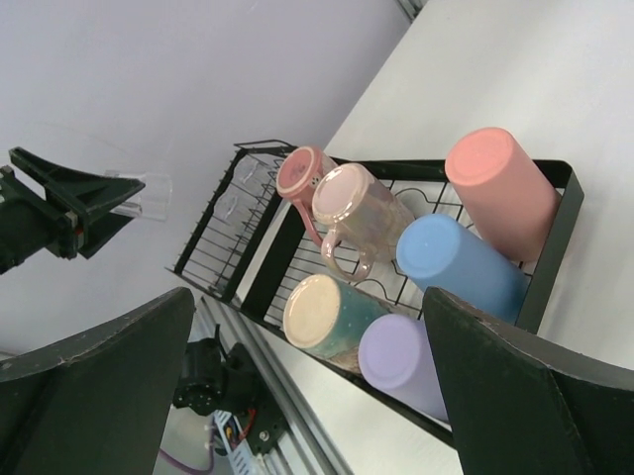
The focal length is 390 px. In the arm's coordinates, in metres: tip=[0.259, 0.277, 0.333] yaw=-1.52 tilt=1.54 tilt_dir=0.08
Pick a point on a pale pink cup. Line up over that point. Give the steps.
Pale pink cup: pixel (509, 198)
Where the gripper would land: (542, 430)
Gap right in the picture ≈ 0.060 m, after correcting for the viewing angle (in raw pixels, the point is left of the landing spot)
Gap up in the picture ≈ 0.153 m
Picture right, in the arm's axes = (cos(yaw), sin(yaw)) = (cos(-1.52), sin(-1.52)) = (0.051, -0.999)
Picture up, in the arm's axes = (-sin(yaw), cos(yaw)) = (0.999, 0.051)
Move = gap right × picture right + gap up × picture up = 0.060 × (0.051, -0.999) + 0.153 × (0.999, 0.051) = (0.156, -0.052) m
Goal = tip + move = (0.259, 0.277) + (0.156, -0.052) = (0.415, 0.225) m
Distance to move = √(0.156² + (-0.052)²) = 0.164 m
Lined up to begin with (within 0.02 m)? 0.164 ≥ 0.02, so no
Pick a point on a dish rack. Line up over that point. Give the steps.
Dish rack: pixel (419, 182)
Where the gripper would land: (542, 430)
Gap right in the picture ≈ -0.048 m
Gap up in the picture ≈ 0.323 m
Picture right, in the arm's axes = (cos(yaw), sin(yaw)) = (cos(-1.52), sin(-1.52)) = (0.051, -0.999)
Picture up, in the arm's axes = (-sin(yaw), cos(yaw)) = (0.999, 0.051)
Move = gap right × picture right + gap up × picture up = -0.048 × (0.051, -0.999) + 0.323 × (0.999, 0.051) = (0.320, 0.064) m
Goal = tip + move = (0.259, 0.277) + (0.320, 0.064) = (0.579, 0.341) m
Distance to move = √(0.320² + 0.064²) = 0.326 m
Lined up to begin with (within 0.02 m)? 0.326 ≥ 0.02, so no
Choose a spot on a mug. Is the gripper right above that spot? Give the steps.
Mug: pixel (362, 213)
Where the gripper would land: (542, 430)
Gap right in the picture ≈ -0.086 m
Gap up in the picture ≈ 0.220 m
Picture right, in the arm's axes = (cos(yaw), sin(yaw)) = (cos(-1.52), sin(-1.52)) = (0.051, -0.999)
Picture up, in the arm's axes = (-sin(yaw), cos(yaw)) = (0.999, 0.051)
Move = gap right × picture right + gap up × picture up = -0.086 × (0.051, -0.999) + 0.220 × (0.999, 0.051) = (0.215, 0.097) m
Goal = tip + move = (0.259, 0.277) + (0.215, 0.097) = (0.474, 0.374) m
Distance to move = √(0.215² + 0.097²) = 0.236 m
Lined up (within 0.02 m)? 0.236 ≥ 0.02, so no
